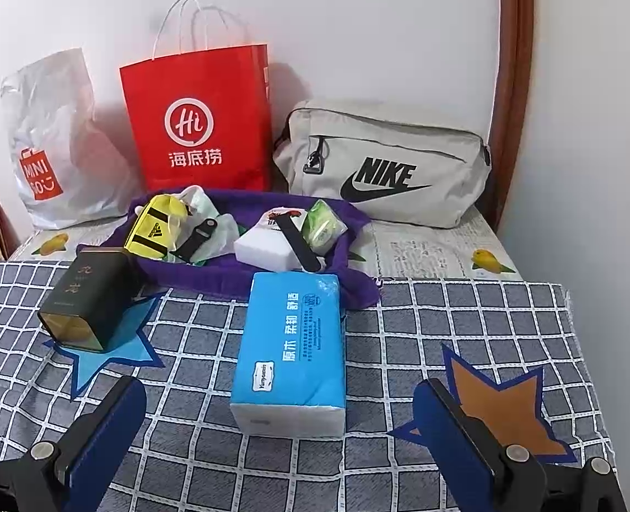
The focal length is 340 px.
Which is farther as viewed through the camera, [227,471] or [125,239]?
[125,239]

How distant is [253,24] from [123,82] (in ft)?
0.834

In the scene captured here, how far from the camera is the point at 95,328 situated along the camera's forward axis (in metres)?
0.298

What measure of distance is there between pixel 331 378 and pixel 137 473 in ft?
0.609

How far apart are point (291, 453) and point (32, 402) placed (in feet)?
0.923

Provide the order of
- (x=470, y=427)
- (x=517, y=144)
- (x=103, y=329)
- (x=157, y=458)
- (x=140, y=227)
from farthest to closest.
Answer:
(x=517, y=144), (x=140, y=227), (x=103, y=329), (x=157, y=458), (x=470, y=427)

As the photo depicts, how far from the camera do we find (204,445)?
0.242 m

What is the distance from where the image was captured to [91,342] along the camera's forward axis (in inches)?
12.03

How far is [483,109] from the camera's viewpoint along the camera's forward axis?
0.623m

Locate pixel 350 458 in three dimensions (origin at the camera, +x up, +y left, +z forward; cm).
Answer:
(-16.0, -3.2, 23.7)

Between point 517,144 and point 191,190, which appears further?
point 517,144

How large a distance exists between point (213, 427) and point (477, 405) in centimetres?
25.0

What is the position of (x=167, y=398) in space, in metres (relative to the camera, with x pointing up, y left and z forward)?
(-0.134, 0.138, 0.279)

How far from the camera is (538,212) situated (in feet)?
1.864

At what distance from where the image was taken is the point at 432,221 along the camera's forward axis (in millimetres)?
537

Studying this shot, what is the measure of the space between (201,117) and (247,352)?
0.397 m

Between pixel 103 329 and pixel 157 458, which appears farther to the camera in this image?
pixel 103 329

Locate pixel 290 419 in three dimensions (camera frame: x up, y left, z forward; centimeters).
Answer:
(-12.4, 1.7, 23.7)

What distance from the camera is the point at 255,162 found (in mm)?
543

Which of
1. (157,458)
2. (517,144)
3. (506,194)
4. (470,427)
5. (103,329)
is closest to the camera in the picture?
(470,427)

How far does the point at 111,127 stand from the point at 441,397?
29.53 inches

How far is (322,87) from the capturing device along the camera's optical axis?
59.5cm

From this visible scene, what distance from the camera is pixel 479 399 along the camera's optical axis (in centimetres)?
28.8
